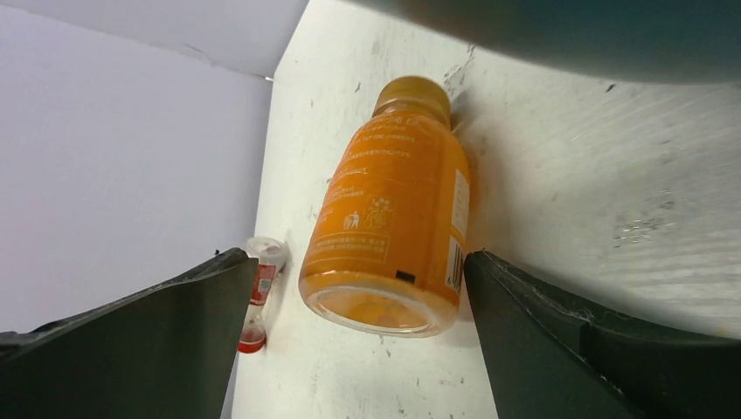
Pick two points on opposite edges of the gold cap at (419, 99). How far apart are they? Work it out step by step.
True size ≈ 3.5 cm
Edges: (379, 93), (449, 104)
Size in the image = sqrt((449 - 379)^2 + (104 - 93)^2) = 71 px
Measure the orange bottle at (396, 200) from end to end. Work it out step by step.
True size ≈ 12.2 cm
Edges: (371, 331), (421, 77)
Size in the image = sqrt((421 - 371)^2 + (331 - 77)^2) = 259 px
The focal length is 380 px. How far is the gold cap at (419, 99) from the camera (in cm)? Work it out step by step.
Depth = focal length * true size / size in the image = 380 * 3.5 / 71 = 18.7 cm
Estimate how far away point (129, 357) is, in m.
0.07
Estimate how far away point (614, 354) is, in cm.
6.3
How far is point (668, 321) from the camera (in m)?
0.10
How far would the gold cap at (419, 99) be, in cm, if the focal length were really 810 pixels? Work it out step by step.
Depth = focal length * true size / size in the image = 810 * 3.5 / 71 = 39.9 cm
